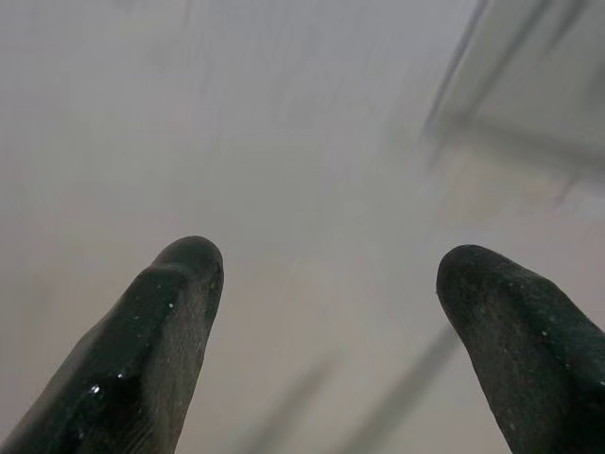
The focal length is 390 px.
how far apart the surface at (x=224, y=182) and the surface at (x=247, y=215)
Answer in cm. 2.3 cm
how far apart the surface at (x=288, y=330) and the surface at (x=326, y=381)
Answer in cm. 6.0 cm
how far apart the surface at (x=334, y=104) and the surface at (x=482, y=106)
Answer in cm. 7.4 cm
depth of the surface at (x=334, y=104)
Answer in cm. 19.1 cm
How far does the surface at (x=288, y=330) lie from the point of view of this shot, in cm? 26.2 cm
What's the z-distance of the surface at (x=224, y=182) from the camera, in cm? 21.0 cm
